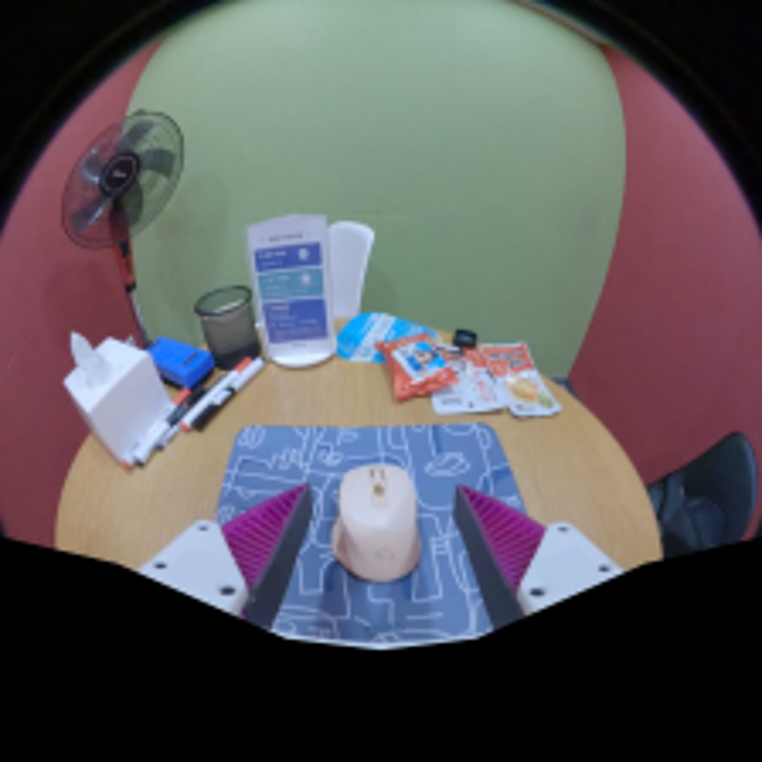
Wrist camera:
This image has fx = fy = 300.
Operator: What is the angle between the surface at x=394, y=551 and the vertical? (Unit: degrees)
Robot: roughly 51°
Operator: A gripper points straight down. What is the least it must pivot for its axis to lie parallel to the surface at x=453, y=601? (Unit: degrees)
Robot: roughly 89°
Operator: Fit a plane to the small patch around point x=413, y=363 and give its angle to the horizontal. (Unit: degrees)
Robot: roughly 12°
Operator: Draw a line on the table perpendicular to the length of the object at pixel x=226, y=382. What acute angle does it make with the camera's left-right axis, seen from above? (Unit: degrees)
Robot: roughly 14°
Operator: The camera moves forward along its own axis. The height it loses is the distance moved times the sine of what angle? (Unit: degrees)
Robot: roughly 41°
